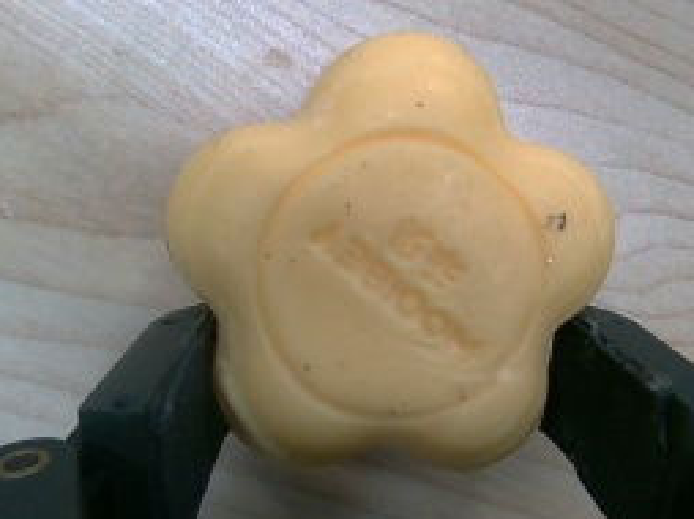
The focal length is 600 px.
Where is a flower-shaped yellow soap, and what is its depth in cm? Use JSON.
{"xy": [389, 236], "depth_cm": 6.8}
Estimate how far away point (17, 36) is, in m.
0.100
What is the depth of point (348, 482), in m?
0.121
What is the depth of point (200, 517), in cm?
11.9
